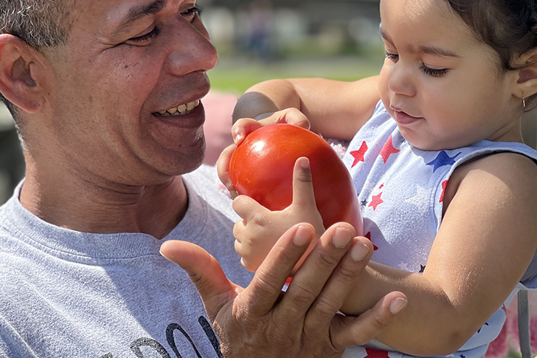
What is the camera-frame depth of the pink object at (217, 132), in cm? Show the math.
Opposite edges: (220, 92), (212, 165)
Physical size across the view ~ 28.4 cm
Size in pixels = sqrt((220 - 212)**2 + (165 - 92)**2) = 73 px
Focal length ~ 770 px
Distance = focal length * physical size / size in pixels = 770 * 28.4 / 73 = 299.6 cm
